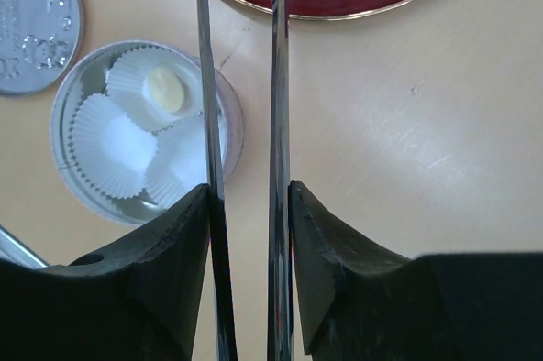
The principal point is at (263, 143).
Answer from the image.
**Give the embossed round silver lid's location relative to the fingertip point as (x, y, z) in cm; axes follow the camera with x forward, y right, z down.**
(16.8, -20.6, -14.5)

